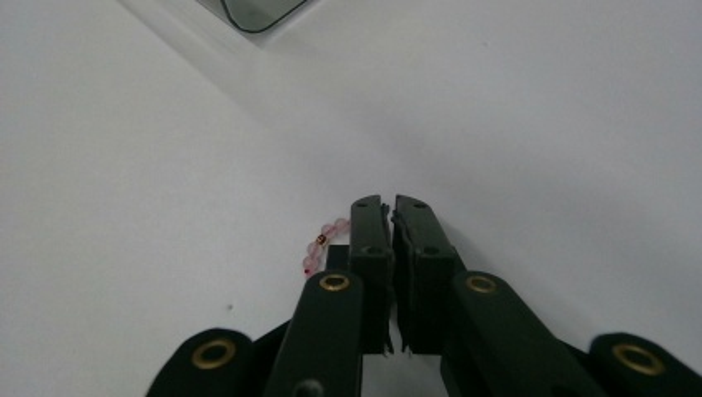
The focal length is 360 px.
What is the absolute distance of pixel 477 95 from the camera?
0.134 m

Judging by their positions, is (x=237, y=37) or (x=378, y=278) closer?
(x=378, y=278)

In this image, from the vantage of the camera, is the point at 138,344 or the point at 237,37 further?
the point at 237,37

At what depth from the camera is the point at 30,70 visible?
0.496 feet

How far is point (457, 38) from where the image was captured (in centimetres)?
14.6

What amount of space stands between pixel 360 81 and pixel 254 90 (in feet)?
0.135

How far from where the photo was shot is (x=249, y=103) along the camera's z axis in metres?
0.137

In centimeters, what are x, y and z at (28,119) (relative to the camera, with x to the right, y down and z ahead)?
(-12.6, -3.1, 14.0)

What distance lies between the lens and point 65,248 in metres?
0.118

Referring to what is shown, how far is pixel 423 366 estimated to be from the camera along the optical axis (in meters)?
0.085

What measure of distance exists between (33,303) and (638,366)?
15.2 cm

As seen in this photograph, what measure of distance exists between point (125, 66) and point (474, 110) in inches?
5.59

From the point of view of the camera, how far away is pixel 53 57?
154 mm

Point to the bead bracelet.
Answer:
(322, 243)

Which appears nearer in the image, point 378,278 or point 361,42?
point 378,278

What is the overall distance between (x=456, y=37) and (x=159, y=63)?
0.123 meters

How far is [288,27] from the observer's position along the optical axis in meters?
0.153

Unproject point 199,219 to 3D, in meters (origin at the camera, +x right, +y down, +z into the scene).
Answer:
(-0.050, 0.007, 0.119)
